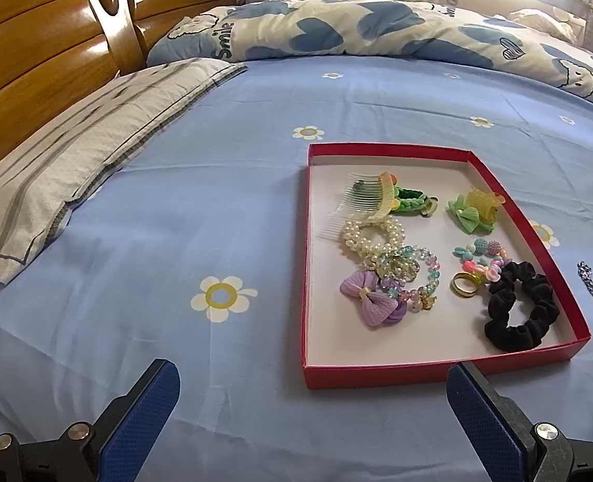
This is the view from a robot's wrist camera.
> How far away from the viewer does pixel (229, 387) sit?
It's about 18.7cm away.
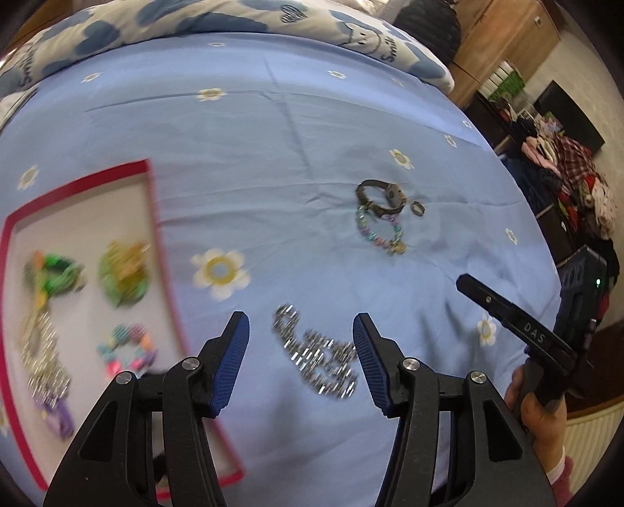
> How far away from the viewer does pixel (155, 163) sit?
It's about 22.1cm away.
